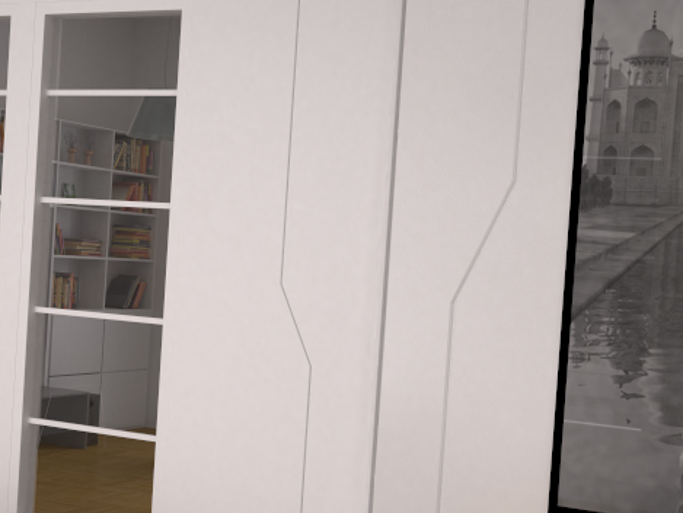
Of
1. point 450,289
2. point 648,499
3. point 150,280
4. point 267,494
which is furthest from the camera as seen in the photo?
point 150,280

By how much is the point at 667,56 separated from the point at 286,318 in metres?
1.49

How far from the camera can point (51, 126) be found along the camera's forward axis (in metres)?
4.77

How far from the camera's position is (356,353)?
4.11 meters

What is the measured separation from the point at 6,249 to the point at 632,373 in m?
2.42

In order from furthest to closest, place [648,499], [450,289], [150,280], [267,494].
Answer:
[150,280] → [267,494] → [450,289] → [648,499]

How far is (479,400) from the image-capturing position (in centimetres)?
374

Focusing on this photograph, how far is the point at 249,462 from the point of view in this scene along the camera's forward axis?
4.28 meters

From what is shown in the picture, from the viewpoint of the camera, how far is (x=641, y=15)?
355 cm

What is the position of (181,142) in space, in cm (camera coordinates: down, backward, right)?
(-39, -445, -55)

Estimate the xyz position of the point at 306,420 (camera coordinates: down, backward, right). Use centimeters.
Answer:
(53, -419, -11)

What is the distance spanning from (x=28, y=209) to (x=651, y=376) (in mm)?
2402

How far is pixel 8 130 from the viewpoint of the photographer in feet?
15.8

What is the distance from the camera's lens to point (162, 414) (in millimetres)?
4447

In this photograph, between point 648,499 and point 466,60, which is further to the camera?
point 466,60

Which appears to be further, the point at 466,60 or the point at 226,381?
the point at 226,381

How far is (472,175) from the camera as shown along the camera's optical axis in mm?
3776

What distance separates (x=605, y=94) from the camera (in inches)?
141

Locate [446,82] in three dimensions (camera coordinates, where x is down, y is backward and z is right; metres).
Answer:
(-0.51, -3.82, 0.31)

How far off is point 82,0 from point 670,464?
2.62m

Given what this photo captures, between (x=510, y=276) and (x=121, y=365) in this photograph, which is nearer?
(x=510, y=276)

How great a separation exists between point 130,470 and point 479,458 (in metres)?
1.42

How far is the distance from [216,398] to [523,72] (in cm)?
152
